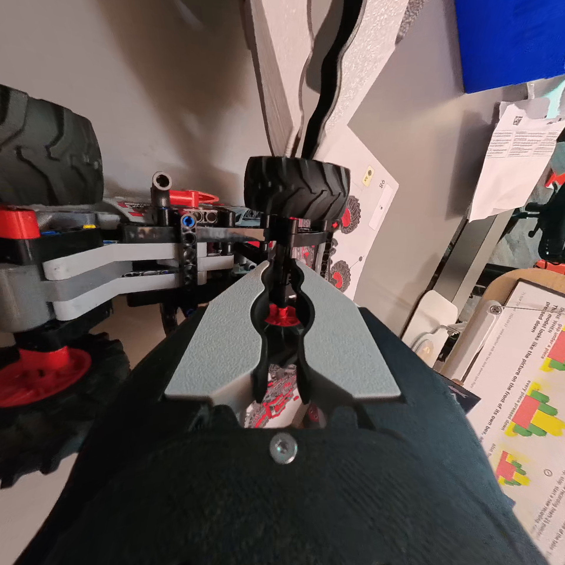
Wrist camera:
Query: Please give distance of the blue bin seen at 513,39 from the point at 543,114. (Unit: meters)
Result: 0.15 m
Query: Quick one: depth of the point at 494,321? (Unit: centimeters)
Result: 29 cm
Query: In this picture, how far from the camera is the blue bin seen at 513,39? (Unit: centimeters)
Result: 25 cm
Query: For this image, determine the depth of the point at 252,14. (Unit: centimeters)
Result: 9 cm
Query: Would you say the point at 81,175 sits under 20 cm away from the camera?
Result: yes
